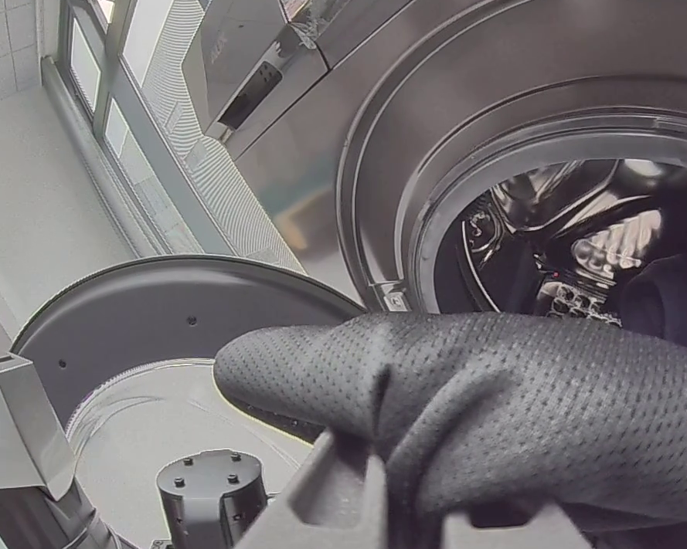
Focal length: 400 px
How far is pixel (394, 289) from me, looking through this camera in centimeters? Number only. 36.7
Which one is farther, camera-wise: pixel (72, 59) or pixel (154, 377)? pixel (72, 59)
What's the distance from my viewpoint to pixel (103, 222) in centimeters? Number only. 321.7
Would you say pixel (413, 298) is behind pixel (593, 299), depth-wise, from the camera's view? No.
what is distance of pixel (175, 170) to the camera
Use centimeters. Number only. 252.4
